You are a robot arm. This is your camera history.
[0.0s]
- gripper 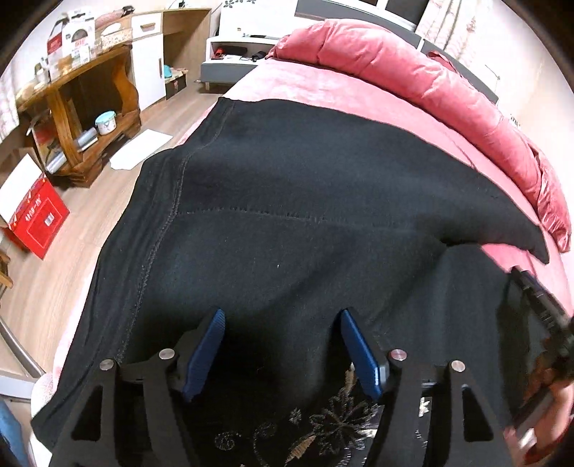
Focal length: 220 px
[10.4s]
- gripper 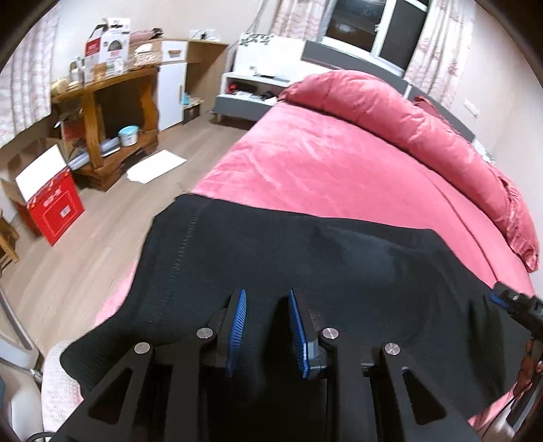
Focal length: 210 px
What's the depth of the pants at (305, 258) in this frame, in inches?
5.9
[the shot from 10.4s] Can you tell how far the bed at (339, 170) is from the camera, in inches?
12.7
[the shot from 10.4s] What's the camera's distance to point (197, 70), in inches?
58.3
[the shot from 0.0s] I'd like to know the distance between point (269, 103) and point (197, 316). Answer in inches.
9.7
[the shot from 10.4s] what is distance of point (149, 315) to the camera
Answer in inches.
3.9
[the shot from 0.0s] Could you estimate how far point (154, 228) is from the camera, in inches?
5.0
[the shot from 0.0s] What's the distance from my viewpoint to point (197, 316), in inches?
4.2
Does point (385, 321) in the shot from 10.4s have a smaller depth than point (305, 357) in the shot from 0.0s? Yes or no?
no
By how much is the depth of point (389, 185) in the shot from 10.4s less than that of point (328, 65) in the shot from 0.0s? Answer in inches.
4.5
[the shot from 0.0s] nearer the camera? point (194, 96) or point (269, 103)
point (269, 103)
